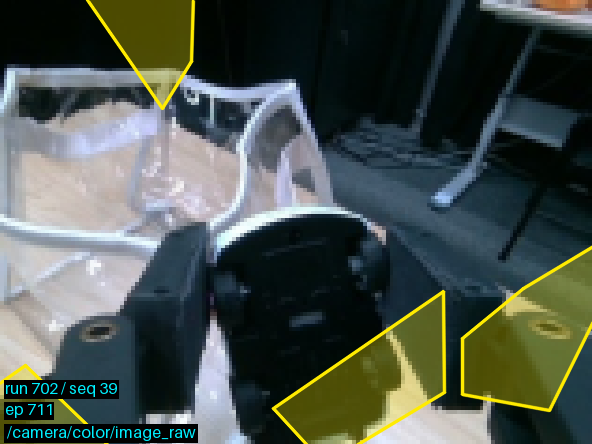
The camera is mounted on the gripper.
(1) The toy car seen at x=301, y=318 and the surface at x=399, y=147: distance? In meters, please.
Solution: 2.11 meters
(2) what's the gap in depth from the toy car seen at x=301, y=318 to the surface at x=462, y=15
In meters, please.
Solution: 1.74 meters
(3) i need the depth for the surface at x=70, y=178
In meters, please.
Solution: 0.49 meters
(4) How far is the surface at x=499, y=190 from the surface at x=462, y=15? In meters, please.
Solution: 0.77 meters
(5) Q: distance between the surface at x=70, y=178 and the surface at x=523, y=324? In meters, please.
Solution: 0.53 meters
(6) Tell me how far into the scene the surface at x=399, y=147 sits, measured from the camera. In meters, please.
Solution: 2.11 meters
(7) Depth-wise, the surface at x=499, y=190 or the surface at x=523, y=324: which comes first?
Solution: the surface at x=523, y=324
